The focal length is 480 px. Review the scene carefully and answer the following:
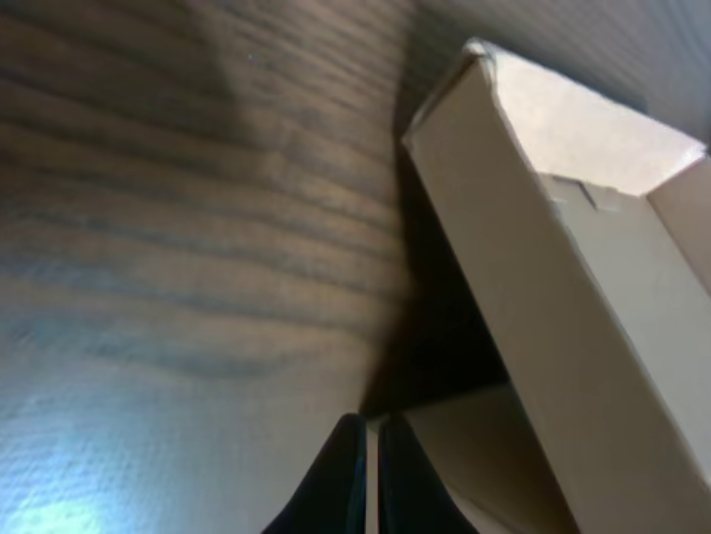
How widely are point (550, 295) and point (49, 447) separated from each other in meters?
0.136

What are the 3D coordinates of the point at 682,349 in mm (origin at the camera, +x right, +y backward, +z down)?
(148, -212, 37)

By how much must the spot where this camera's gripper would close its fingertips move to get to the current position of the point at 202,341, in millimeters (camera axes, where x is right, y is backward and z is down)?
(-47, -48, -12)

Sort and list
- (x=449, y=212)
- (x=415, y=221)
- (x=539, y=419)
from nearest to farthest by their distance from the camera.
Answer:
(x=539, y=419) → (x=449, y=212) → (x=415, y=221)

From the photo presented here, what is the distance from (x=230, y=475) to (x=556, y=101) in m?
0.174

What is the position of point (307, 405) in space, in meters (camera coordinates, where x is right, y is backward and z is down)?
(-0.017, -0.172, 0.049)

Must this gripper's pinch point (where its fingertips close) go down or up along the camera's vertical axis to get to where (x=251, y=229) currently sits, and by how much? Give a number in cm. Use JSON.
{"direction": "up", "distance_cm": 4.5}

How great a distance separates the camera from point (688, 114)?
0.340 meters

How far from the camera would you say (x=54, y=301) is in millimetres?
118

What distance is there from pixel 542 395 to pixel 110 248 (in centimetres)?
12.1

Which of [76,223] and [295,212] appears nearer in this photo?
[76,223]

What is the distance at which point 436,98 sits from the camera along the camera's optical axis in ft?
0.500

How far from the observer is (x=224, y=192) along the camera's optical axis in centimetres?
13.8

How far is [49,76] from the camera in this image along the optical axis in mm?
108

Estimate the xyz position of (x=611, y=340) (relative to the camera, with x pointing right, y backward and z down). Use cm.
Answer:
(6.4, -11.8, 1.8)

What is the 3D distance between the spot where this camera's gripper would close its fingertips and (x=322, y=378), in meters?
0.081

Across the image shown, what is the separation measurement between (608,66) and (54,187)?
0.268 meters

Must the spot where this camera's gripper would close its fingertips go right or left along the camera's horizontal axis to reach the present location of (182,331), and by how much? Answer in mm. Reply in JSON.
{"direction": "left", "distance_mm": 51}

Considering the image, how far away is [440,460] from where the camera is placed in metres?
0.170

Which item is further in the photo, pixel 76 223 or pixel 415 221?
pixel 415 221

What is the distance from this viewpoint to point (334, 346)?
0.574 ft

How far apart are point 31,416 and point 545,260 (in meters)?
0.137

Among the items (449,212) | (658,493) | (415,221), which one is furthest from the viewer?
(415,221)

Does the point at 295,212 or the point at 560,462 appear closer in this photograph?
the point at 560,462

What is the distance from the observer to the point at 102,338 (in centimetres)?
12.6

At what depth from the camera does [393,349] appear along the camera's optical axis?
19.4 cm

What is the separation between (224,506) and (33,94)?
0.131 metres
